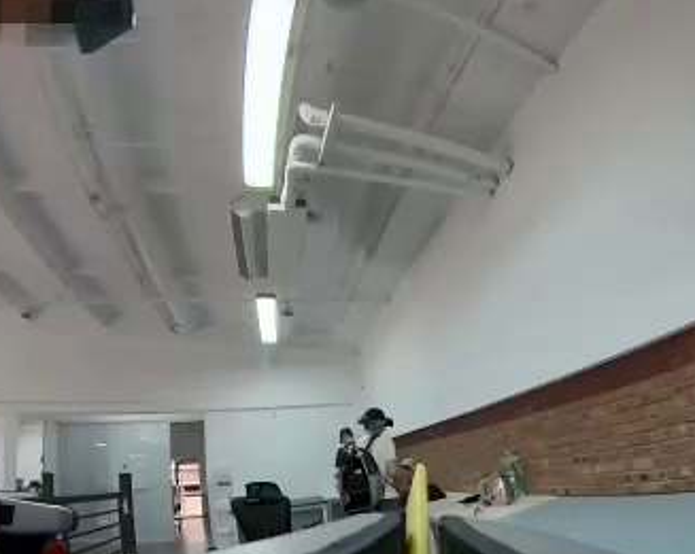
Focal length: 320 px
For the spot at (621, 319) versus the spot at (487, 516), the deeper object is the spot at (487, 516).
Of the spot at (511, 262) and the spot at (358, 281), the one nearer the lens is the spot at (511, 262).
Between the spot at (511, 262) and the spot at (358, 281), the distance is 2.0 m.
